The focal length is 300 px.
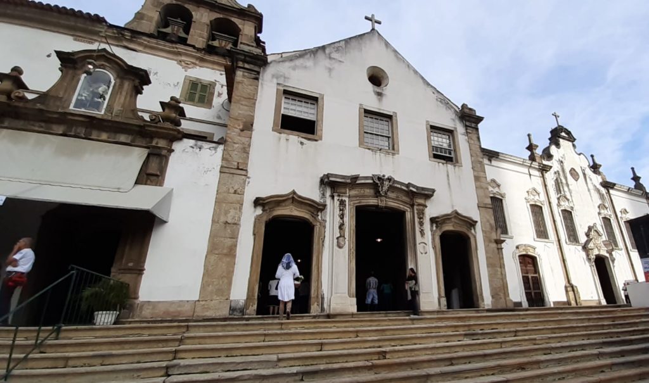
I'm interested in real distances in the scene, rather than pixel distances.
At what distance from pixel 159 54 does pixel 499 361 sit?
15.3 metres

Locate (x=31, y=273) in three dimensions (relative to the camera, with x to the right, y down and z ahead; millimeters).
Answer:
(-6997, 1967, 7102)

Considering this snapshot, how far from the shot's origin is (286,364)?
4.43m

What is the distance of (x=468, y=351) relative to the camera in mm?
5371

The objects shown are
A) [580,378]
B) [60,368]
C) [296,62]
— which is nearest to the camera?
[60,368]

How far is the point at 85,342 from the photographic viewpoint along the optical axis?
14.7 feet

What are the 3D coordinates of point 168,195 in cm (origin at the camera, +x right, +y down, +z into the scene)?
(-387, 11, 740)

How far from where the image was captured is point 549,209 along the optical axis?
16.0m

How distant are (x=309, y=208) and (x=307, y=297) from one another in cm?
373

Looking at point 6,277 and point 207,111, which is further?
point 207,111

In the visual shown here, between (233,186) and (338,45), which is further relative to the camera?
(338,45)

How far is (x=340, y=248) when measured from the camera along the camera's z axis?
8.68 meters

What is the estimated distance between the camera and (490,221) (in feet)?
35.6

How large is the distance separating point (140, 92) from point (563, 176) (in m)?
21.7

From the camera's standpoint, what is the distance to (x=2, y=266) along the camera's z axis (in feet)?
22.4

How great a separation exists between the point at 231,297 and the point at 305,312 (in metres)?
3.04

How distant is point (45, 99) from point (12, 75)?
893mm

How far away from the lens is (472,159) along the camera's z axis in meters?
11.7

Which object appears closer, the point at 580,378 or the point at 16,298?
the point at 580,378

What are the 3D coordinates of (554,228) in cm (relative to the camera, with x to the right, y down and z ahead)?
(1207, 196, 1559)

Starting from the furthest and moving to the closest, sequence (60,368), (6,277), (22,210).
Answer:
(22,210)
(6,277)
(60,368)

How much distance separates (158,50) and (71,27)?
3.15 metres

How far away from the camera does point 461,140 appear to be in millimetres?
12008
